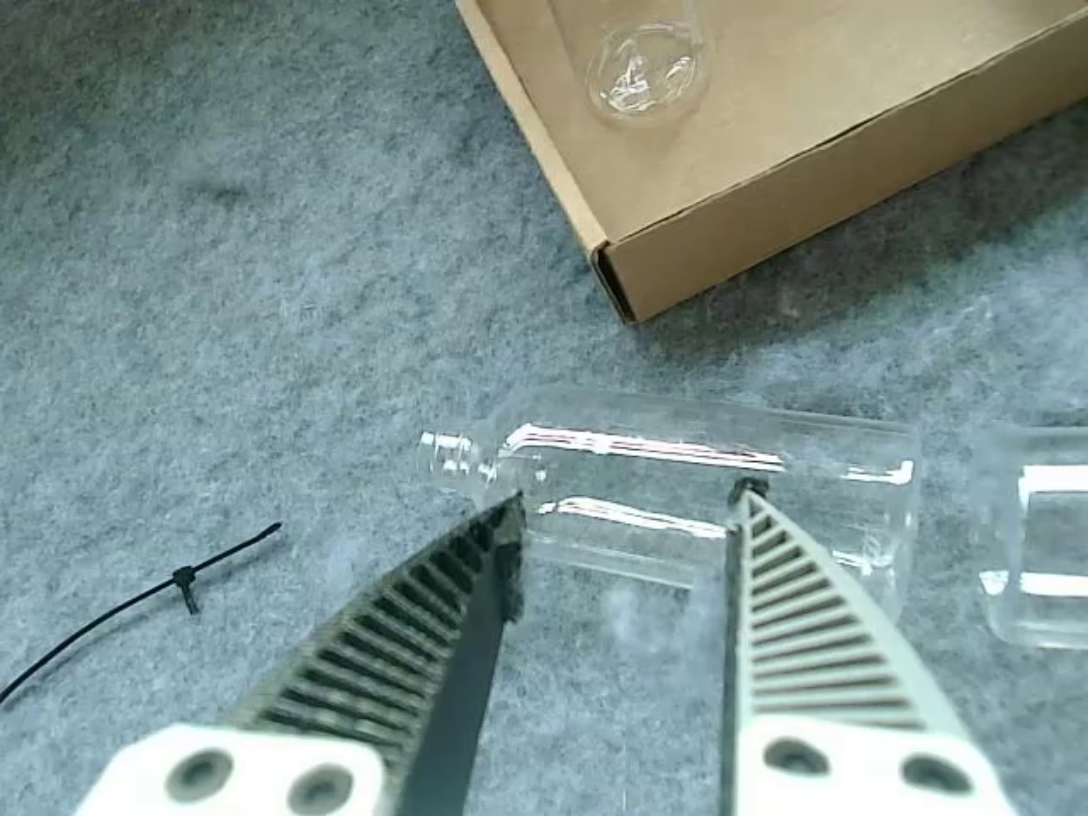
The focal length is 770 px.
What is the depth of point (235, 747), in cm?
7.8
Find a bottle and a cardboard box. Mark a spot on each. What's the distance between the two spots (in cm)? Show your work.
Bottle: at (624, 476), depth ≈ 19.8 cm
Cardboard box: at (840, 101), depth ≈ 21.1 cm
Difference in the image plane ≈ 11.8 cm
Depth difference = 21.1 - 19.8 = 1.3 cm
Straight-line distance = sqrt(difference in the image plane^2 + depth difference^2) = sqrt(11.8^2 + 1.3^2) = 11.9 cm
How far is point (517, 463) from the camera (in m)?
0.208
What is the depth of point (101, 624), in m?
0.234
